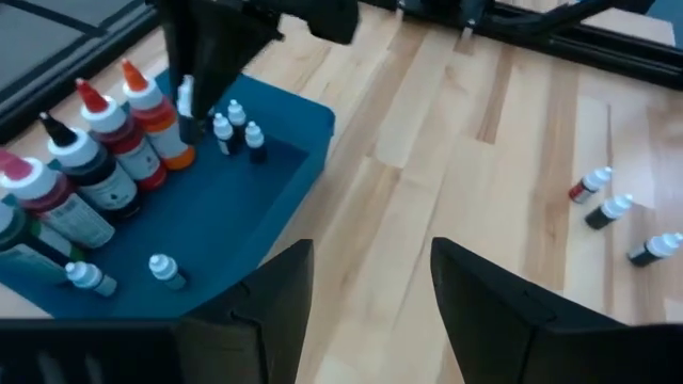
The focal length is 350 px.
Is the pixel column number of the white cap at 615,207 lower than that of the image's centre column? No
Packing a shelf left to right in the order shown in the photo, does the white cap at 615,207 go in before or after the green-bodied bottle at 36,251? After
